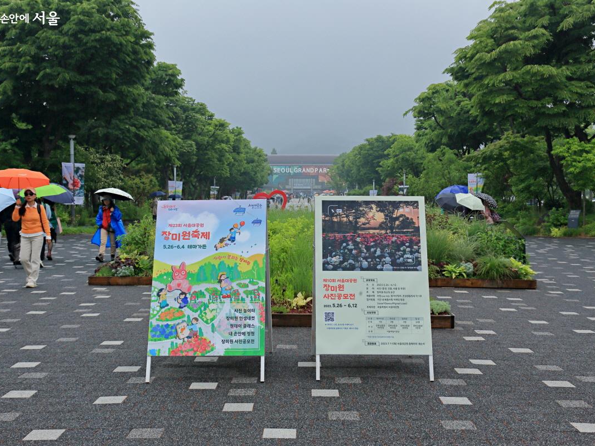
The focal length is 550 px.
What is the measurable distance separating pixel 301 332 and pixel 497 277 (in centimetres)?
495

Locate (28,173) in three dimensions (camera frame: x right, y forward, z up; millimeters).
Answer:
(-6434, 12925, 1195)

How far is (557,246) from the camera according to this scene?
20321mm

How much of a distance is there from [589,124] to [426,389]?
89.1 feet

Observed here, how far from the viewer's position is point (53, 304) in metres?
8.06

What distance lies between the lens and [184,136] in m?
49.9

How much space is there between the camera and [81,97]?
28402 mm

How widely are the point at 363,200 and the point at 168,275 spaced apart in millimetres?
1804

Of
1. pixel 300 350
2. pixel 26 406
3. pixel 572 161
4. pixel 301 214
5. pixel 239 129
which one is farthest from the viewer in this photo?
pixel 239 129

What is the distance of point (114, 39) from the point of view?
86.8 feet

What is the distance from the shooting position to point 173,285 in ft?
15.2

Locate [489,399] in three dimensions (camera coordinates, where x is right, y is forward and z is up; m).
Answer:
(1.49, 4.27, -1.37)

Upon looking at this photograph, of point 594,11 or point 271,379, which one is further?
point 594,11

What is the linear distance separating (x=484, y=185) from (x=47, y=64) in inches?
980

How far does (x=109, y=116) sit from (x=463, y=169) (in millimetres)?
22420

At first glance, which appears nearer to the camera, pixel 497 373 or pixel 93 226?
pixel 497 373

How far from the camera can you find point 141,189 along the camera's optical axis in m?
38.0

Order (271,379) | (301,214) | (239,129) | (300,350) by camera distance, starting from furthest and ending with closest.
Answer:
1. (239,129)
2. (301,214)
3. (300,350)
4. (271,379)

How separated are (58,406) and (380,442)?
2349 mm

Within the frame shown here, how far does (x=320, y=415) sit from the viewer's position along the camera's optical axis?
154 inches

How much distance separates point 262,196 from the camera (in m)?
15.7

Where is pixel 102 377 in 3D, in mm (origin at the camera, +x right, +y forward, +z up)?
(-1685, 4689, -1335)

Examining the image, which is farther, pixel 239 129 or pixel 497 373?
pixel 239 129
